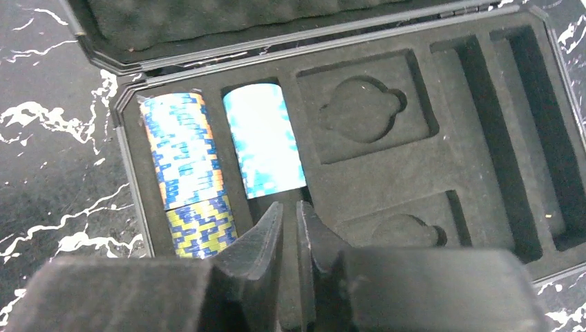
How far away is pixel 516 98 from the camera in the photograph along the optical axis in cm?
24.8

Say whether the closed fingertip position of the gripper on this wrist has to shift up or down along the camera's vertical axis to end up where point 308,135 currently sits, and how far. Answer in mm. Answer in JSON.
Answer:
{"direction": "up", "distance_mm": 42}

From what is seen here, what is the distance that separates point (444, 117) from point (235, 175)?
0.504 feet

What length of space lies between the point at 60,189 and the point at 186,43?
0.492 ft

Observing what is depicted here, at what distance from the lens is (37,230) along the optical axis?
22.4cm

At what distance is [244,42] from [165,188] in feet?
0.349

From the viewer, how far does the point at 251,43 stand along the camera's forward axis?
0.197 metres

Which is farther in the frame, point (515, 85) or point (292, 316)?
point (515, 85)

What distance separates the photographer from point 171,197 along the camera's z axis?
175 millimetres

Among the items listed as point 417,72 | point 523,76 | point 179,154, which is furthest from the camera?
point 523,76

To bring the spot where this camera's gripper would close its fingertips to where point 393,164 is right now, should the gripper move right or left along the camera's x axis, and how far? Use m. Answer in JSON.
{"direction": "right", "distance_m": 0.071}

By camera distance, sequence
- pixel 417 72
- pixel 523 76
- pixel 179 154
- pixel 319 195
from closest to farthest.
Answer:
pixel 179 154, pixel 319 195, pixel 417 72, pixel 523 76

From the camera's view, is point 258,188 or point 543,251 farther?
point 543,251

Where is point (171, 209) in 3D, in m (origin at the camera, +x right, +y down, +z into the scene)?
(-0.073, 0.024, 0.177)

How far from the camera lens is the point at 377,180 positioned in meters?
0.204

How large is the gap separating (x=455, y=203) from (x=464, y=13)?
0.477ft

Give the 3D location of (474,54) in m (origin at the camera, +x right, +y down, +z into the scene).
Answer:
(0.141, -0.090, 0.232)

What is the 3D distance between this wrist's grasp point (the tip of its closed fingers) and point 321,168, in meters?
0.058

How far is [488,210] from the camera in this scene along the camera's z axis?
0.236 meters

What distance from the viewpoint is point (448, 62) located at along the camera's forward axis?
243mm

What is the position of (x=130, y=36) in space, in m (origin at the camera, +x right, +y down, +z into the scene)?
(-0.104, -0.085, 0.189)

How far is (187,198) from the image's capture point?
173 mm

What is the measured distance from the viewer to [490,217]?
0.771ft

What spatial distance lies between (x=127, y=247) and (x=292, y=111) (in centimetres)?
16.5

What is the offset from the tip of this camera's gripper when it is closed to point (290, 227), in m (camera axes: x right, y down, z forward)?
(0.000, 0.023, 0.066)

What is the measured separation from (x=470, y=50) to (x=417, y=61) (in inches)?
2.10

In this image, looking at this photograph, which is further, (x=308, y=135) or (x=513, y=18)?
(x=513, y=18)
